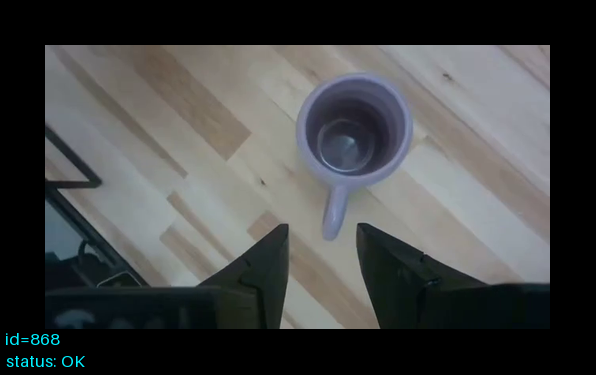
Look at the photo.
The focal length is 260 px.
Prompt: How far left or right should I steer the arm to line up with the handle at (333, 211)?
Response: 16 millimetres to the right

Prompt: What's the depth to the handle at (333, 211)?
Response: 196 millimetres

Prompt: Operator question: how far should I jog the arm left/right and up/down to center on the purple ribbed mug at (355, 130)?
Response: 52 millimetres to the right, then 16 millimetres up

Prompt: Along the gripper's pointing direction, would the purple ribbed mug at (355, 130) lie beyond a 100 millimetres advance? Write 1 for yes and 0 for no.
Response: 1

